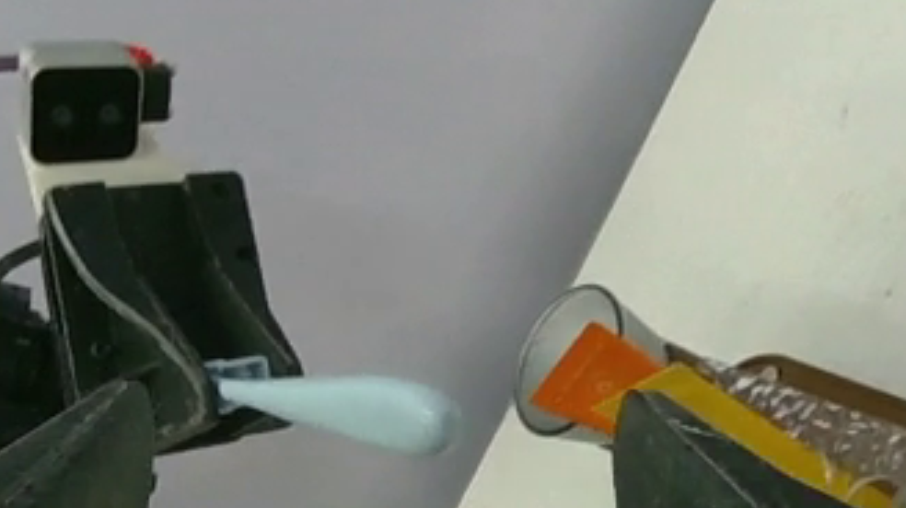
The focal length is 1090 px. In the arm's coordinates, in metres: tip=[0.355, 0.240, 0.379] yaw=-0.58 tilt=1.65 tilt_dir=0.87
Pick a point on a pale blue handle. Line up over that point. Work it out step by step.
Pale blue handle: at (379, 409)
Spot straight below the gripper: below the image
Gap right in the image: about -0.034 m
Gap up in the image: about 0.036 m
Image right, in the arm's axes = (cos(yaw), sin(yaw)) = (cos(-0.58), sin(-0.58)) = (0.836, -0.548)
Image up, in the arm's axes = (-sin(yaw), cos(yaw)) = (0.548, 0.836)
Move = gap right * image right + gap up * image up = -0.034 * (0.836, -0.548) + 0.036 * (0.548, 0.836) = (-0.009, 0.049) m
New position = tip + move = (0.355, 0.240) + (-0.009, 0.049) = (0.346, 0.289) m
Distance to move = sqrt((-0.009)^2 + 0.049^2) = 0.050 m
Lined up already (within 0.02 m)? 0.050 >= 0.02, so no
